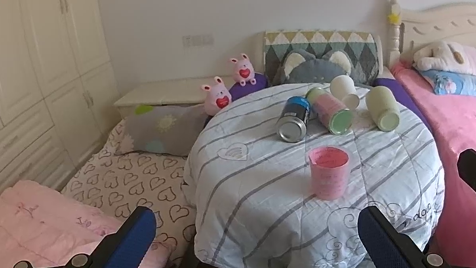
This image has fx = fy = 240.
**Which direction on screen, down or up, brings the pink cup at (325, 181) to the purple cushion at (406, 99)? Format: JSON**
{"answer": "up"}

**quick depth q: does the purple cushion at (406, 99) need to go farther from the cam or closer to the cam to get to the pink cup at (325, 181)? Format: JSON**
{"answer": "closer"}

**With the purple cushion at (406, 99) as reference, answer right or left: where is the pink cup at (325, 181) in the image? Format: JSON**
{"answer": "left"}

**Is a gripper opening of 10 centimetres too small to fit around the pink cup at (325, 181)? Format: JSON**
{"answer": false}

